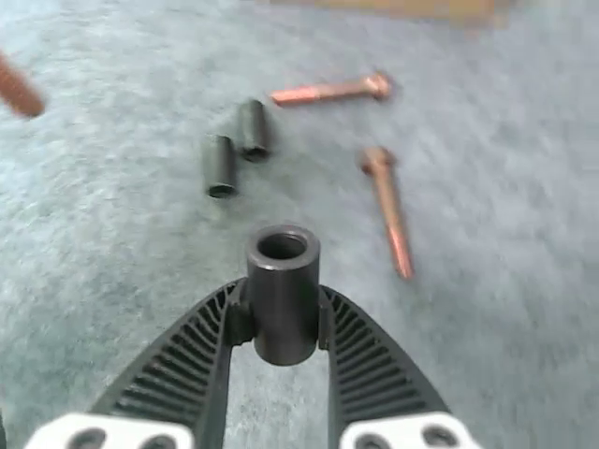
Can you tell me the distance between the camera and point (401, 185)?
24.9 centimetres

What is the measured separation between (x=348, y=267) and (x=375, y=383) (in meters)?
0.146

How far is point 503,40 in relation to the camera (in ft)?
0.909

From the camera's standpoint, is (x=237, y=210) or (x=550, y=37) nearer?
(x=237, y=210)

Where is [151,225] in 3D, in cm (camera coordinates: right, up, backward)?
(-9.5, -0.1, -25.5)

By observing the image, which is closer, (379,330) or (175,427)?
(175,427)

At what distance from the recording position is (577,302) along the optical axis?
0.217 meters

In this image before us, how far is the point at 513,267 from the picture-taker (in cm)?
22.6

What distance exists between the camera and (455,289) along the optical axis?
0.739 feet

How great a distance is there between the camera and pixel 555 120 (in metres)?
0.253

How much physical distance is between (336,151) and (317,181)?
2.3cm

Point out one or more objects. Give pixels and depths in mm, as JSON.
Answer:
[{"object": "sleeve", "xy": [282, 296], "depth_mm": 109}]

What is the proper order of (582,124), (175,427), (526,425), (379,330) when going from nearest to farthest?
(175,427) < (379,330) < (526,425) < (582,124)

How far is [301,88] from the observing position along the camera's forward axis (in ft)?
0.917

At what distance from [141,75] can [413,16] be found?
0.630ft

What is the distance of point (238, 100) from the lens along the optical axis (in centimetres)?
28.1

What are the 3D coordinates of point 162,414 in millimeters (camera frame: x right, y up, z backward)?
(-27, -36, -80)

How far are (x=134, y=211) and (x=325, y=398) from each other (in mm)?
157
